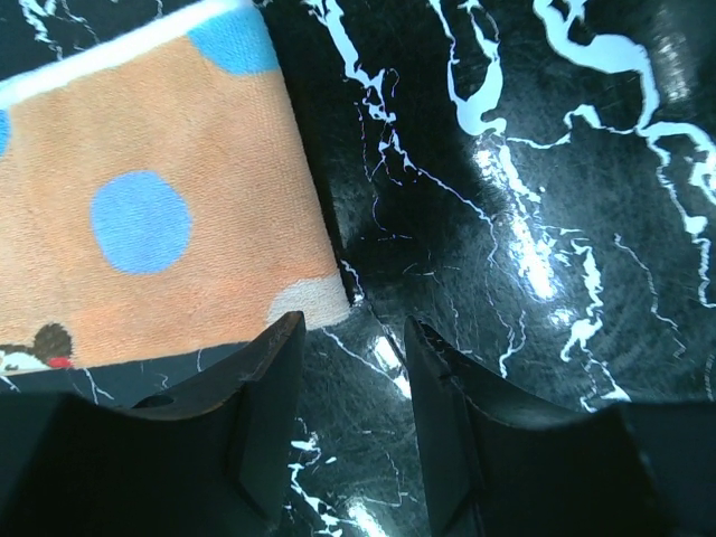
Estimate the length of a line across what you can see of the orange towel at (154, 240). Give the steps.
True size ≈ 12.4 cm
Edge pixels: (116, 41), (176, 353)
Size in the image = √((176 - 116)² + (353 - 41)²) = 318 px
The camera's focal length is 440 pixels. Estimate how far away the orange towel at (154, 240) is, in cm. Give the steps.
Distance = focal length · true size / size in the image = 440 · 12.4 / 318 = 17.2 cm
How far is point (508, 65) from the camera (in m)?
0.16
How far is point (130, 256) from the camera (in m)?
0.18
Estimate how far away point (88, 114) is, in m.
0.17
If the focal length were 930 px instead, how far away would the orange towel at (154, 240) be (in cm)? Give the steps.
Distance = focal length · true size / size in the image = 930 · 12.4 / 318 = 36.3 cm
